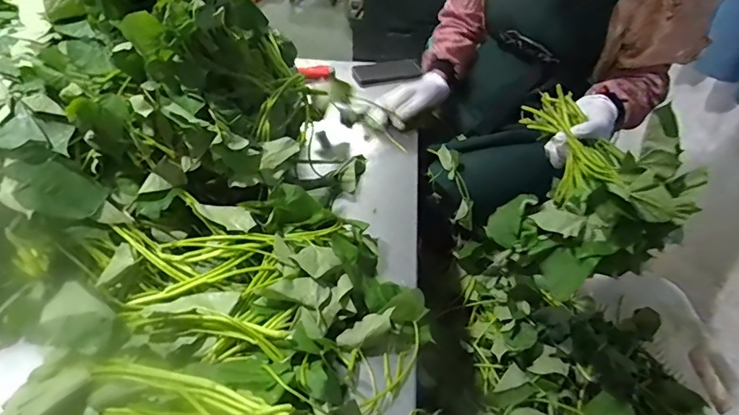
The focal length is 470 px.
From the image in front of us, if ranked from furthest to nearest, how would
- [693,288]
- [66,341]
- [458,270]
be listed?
1. [693,288]
2. [458,270]
3. [66,341]

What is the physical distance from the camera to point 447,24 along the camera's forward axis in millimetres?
1056

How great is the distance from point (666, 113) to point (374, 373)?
43.2 cm

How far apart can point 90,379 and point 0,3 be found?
0.537 metres

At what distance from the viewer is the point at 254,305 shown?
534 mm

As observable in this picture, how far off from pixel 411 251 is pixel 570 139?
0.278m

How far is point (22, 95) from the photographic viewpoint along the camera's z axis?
21.20 inches

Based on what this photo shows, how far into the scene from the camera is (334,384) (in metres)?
0.493

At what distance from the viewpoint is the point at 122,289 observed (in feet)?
1.834

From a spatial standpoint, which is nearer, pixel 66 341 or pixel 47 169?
pixel 66 341

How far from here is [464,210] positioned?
33.90 inches

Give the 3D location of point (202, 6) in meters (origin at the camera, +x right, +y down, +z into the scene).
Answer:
(-0.201, -0.243, 0.563)

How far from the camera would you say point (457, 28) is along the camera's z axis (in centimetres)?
103.9

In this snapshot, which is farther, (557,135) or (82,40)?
(557,135)

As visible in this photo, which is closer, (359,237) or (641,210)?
(641,210)

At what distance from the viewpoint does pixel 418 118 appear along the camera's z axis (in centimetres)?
106.5

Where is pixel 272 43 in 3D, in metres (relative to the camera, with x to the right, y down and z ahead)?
(-0.160, -0.271, 0.773)

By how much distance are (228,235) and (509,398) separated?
0.487 metres

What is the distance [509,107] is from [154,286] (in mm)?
729

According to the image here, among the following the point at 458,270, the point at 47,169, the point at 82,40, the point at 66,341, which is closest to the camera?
the point at 66,341

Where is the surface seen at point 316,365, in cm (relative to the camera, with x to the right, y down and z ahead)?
(-5.4, 16.0, 47.4)

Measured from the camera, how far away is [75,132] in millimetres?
552

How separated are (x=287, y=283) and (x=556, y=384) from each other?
484 millimetres
